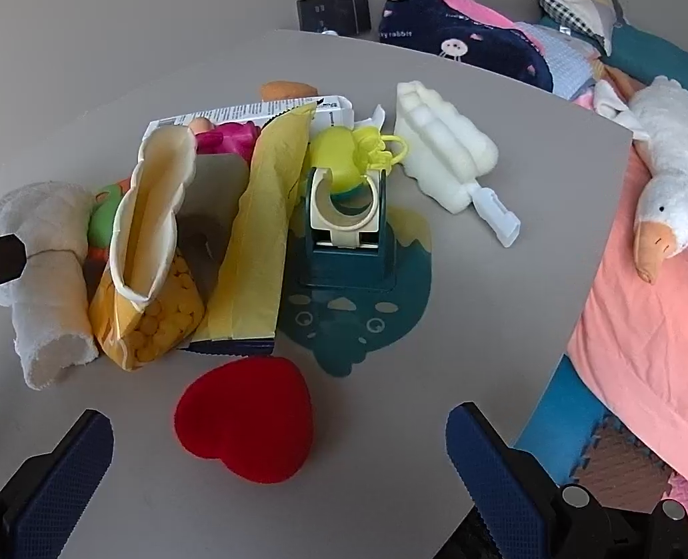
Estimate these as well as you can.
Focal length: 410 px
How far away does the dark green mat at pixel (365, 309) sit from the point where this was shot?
0.179 metres
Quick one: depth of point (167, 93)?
0.370 metres
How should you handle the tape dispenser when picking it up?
Grip it firmly by its solid base and keep clear of any cutting edge.
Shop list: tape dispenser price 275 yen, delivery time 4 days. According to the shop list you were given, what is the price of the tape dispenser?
The tape dispenser's price is 275 yen.
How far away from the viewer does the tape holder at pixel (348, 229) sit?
0.161 metres
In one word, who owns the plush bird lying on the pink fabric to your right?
Unknown
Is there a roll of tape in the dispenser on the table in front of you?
Yes, there is.
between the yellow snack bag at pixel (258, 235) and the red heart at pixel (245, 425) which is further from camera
The yellow snack bag
